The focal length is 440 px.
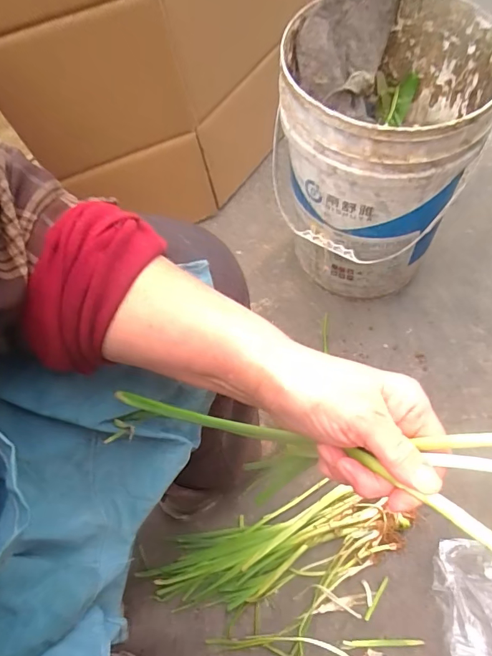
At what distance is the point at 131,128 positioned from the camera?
0.894 m

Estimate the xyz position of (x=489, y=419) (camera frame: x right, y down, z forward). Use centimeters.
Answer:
(43.6, 16.8, 72.5)

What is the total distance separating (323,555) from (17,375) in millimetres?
528

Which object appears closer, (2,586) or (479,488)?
(2,586)

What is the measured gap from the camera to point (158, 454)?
1.287ft

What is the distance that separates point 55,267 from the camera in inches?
10.88

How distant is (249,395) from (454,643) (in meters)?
0.535

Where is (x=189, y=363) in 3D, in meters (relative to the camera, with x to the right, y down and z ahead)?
(-0.033, 0.025, 0.274)

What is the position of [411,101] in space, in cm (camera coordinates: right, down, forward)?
(28.9, -37.2, 80.6)

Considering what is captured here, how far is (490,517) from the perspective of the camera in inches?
24.96

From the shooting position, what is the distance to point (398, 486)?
22.0 centimetres

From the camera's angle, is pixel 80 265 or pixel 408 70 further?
pixel 408 70

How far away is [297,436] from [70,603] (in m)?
0.226

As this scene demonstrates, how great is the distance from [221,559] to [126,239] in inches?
20.98

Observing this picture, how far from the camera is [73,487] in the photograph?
0.366m

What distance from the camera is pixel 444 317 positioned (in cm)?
82.8

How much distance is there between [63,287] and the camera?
276 mm

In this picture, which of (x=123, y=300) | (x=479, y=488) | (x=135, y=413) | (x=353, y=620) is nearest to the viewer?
(x=123, y=300)

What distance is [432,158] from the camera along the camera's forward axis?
0.587 metres

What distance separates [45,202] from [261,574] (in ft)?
1.874

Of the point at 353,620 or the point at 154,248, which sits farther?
the point at 353,620

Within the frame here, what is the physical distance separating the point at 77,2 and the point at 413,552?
3.031ft

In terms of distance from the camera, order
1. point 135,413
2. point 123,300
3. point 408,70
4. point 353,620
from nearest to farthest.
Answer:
point 123,300, point 135,413, point 353,620, point 408,70
